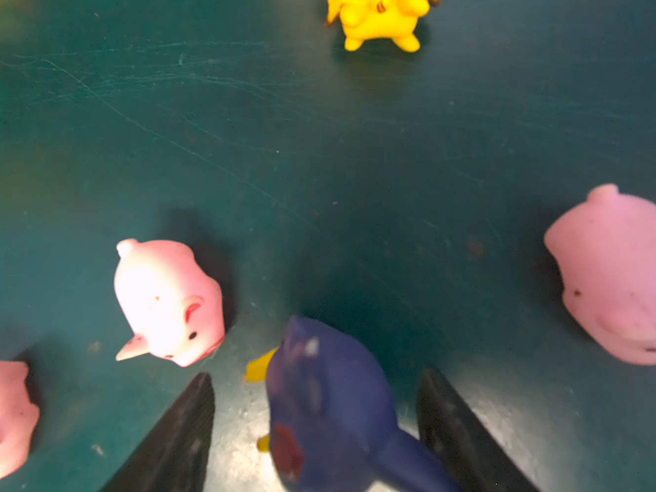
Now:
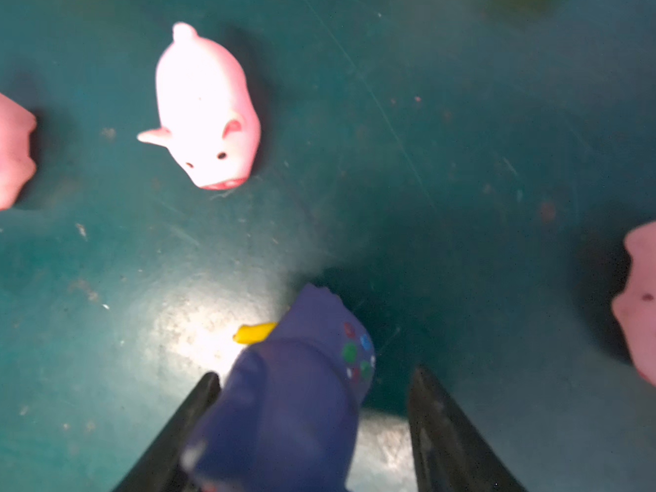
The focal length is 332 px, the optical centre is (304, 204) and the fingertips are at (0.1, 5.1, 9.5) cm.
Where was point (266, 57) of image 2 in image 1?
[203, 223]
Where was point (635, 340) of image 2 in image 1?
[588, 331]
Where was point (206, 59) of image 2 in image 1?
[152, 263]
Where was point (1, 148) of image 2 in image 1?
[3, 413]
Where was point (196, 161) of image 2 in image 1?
[173, 351]
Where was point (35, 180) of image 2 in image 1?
[42, 422]
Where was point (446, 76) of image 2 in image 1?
[348, 175]
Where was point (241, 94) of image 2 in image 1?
[191, 273]
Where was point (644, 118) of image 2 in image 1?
[509, 140]
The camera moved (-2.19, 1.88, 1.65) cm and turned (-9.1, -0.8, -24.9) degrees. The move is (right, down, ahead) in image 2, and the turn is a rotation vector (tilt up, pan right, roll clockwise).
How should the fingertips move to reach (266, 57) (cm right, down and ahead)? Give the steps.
Same point in image 1: (203, 223)
Lens distortion: small, but non-square pixels can throw off triangulation
Estimated depth ≈ 12.6 cm
Right of the camera ≈ -1.4 cm
Down from the camera ≈ -5.2 cm
From the fingertips = (right, down, depth) - fingertips = (-1.4, -5.2, 12.6) - (0.1, 5.1, 9.5) = (-1.5, -10.3, 3.1) cm
Would the fingertips close on that exact spot? no
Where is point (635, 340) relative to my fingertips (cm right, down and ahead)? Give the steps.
Same point in image 1: (588, 331)
Lens distortion: small
Without the rotation = (588, 331) rotated by (9.1, 0.8, 24.9) degrees = (511, 376)
Shift in x = 511 - 635 = -124 px
Pixels from centre = 511 - 304 = 207 px
Depth = (focal length * move right - pixels from centre * move ahead) / shift = (332 * (-2.19) - 207 * 1.65) / (-124) = (-727.08 - 341.55) / (-124) = -1068.63 / (-124) = 8.6 cm
Right of the camera ≈ 8.6 cm
Down from the camera ≈ 3.3 cm
From the fingertips = (right, down, depth) - fingertips = (8.6, 3.3, 8.6) - (0.1, 5.1, 9.5) = (8.5, -1.8, -0.9) cm
Would the fingertips close on that exact spot? no
